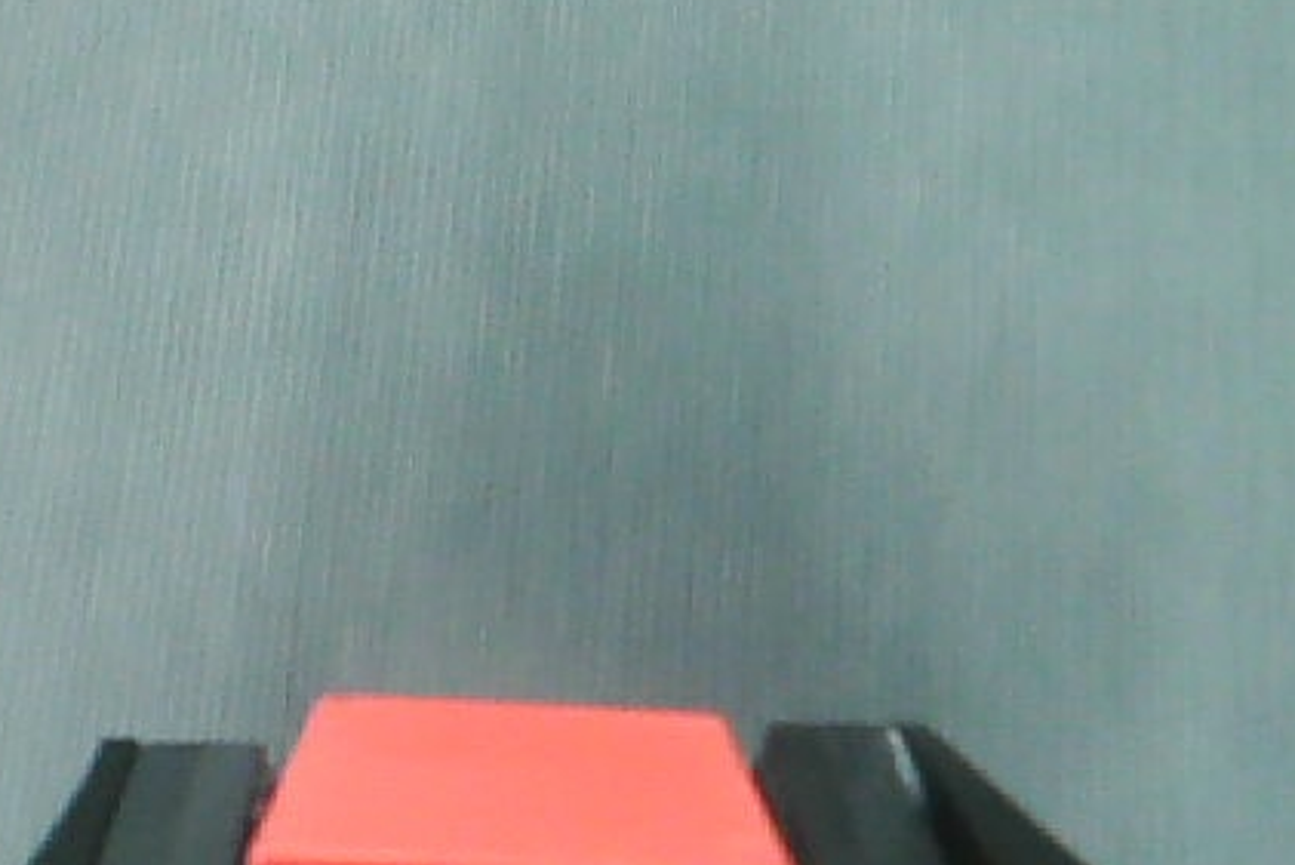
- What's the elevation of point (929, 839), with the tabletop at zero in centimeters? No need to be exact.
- around 15 centimeters
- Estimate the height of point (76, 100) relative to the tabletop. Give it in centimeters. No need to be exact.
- around 0 centimeters
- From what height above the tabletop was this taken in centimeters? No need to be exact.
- around 25 centimeters
